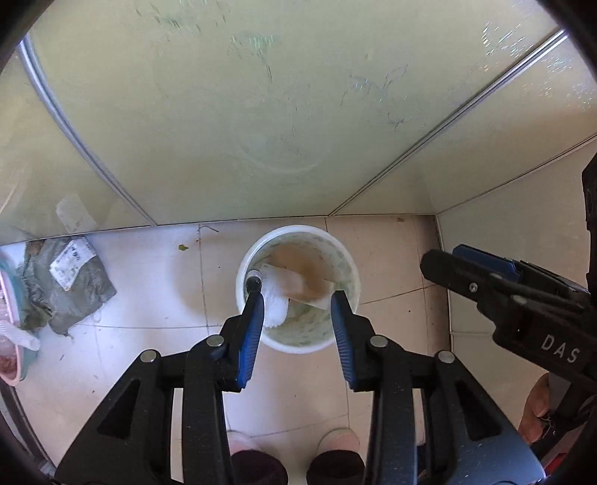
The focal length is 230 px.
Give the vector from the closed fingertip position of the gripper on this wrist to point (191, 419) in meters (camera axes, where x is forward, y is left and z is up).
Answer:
(-0.089, 0.028, -0.012)

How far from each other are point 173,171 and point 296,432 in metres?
0.52

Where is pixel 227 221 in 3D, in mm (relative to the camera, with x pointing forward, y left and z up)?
(402, 130, 36)

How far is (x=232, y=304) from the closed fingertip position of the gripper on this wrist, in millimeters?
284

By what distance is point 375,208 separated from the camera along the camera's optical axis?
444 millimetres

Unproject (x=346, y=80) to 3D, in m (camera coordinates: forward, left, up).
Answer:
(0.133, -0.034, 0.115)

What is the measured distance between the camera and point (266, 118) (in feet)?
0.55

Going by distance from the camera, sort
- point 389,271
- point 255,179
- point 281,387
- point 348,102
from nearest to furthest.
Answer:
point 348,102 < point 255,179 < point 281,387 < point 389,271

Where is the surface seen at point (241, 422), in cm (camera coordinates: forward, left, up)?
(33.3, 11.1, -35.2)

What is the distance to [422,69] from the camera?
11.5cm

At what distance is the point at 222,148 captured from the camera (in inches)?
7.90

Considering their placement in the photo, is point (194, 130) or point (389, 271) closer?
point (194, 130)

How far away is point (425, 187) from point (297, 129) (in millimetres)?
272

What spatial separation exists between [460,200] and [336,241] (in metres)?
0.36

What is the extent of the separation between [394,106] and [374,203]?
262 millimetres

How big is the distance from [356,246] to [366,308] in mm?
133

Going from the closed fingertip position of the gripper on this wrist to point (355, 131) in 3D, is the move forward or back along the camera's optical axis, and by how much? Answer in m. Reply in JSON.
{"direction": "forward", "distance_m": 0.069}

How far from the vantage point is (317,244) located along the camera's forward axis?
1.052 ft

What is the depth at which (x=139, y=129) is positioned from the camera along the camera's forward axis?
5.49 inches

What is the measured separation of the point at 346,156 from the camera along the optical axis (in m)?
0.25

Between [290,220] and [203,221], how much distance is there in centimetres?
16.6

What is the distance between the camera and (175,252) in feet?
1.21

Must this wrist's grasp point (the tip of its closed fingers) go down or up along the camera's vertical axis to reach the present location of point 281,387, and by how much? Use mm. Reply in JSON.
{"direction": "down", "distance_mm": 242}

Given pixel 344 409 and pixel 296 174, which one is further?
pixel 344 409

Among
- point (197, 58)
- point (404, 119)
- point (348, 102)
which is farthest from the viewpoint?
point (404, 119)

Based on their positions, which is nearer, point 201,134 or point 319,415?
point 201,134

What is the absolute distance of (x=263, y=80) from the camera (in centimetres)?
12.7
